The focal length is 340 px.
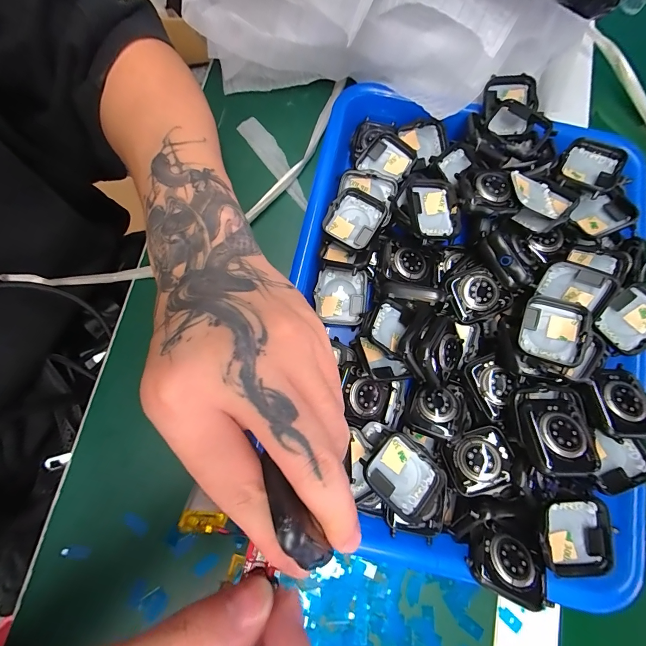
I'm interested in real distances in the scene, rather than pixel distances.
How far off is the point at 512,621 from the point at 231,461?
0.241m

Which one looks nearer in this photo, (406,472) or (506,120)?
(406,472)

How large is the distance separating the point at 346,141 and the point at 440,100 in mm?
80

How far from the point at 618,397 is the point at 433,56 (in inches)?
10.49

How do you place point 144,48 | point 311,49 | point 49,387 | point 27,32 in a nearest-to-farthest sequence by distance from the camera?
point 27,32, point 144,48, point 311,49, point 49,387

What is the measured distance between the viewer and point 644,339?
0.746ft

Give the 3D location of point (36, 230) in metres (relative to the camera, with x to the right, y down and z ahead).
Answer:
(-0.225, -0.073, 0.259)

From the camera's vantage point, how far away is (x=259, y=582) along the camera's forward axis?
126mm

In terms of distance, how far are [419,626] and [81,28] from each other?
43.6cm

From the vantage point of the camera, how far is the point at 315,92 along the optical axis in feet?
0.942

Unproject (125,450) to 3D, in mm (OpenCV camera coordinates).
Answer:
(-138, 88, 236)

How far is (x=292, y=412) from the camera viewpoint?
0.365 ft

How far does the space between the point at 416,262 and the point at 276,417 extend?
0.172m

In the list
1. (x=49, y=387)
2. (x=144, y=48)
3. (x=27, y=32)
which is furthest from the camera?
(x=49, y=387)

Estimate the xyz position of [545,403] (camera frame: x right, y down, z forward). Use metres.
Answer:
(0.135, 0.048, 0.208)

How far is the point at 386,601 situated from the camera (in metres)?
0.226

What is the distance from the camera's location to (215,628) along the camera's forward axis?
0.115 metres

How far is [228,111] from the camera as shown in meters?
0.282

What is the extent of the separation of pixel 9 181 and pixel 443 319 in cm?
31.3

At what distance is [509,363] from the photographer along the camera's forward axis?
22.2cm

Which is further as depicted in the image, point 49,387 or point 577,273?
point 49,387

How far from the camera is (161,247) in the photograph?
0.165m

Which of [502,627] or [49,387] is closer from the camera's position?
[502,627]
